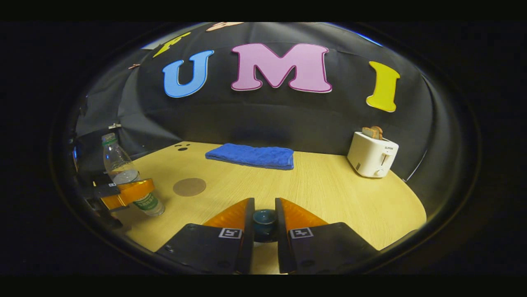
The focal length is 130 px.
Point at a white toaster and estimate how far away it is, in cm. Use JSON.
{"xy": [372, 155], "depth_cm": 32.0}
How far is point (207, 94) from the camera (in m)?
0.506
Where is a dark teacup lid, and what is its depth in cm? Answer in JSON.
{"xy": [264, 217], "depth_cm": 10.6}
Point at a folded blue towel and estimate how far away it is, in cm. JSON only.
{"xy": [250, 156], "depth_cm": 48.9}
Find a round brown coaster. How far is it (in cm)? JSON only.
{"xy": [189, 187], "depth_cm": 30.7}
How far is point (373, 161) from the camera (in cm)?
32.2
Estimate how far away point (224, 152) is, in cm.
50.4
